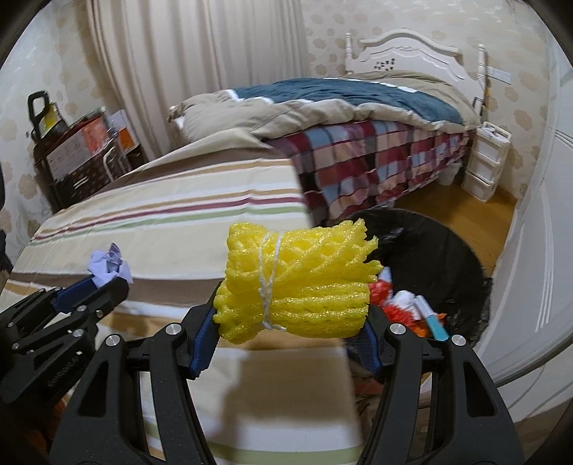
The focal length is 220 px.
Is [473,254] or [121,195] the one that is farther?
[121,195]

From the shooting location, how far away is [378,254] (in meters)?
0.352

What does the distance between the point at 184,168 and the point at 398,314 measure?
435 mm

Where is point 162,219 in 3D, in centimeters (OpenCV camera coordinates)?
(-17.1, -1.6, 27.1)

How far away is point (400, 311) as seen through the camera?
0.880 ft

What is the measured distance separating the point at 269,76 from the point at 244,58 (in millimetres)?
349

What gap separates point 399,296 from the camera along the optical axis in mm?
320

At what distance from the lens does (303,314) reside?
0.259 feet

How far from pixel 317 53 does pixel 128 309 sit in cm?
284.0

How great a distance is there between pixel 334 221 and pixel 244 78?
1874 millimetres

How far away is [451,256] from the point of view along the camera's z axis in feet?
0.955

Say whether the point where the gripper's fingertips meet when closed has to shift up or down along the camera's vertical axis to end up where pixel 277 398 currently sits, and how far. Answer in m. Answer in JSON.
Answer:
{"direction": "down", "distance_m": 0.071}

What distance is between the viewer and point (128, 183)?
0.384m

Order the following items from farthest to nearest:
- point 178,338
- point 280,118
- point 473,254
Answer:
1. point 280,118
2. point 473,254
3. point 178,338

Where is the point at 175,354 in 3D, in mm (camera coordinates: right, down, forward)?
(-39, 43, 61)

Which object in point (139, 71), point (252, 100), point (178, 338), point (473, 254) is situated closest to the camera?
point (178, 338)

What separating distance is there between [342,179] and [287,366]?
59.2cm

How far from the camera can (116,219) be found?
0.958 feet

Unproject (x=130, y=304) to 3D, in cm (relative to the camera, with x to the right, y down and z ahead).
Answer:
(-15.6, 7.3, 17.1)

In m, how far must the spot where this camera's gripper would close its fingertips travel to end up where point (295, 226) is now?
0.111

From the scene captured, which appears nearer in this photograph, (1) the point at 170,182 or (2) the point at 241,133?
(1) the point at 170,182

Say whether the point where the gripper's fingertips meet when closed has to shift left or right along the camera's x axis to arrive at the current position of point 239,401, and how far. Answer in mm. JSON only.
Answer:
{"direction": "left", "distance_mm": 32}

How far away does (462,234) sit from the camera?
101.0 cm

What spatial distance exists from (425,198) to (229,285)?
1538mm

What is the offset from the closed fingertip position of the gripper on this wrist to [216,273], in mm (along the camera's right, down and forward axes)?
(-66, 2, 63)

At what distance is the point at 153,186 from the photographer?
0.352 metres

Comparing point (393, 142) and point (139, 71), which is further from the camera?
point (139, 71)
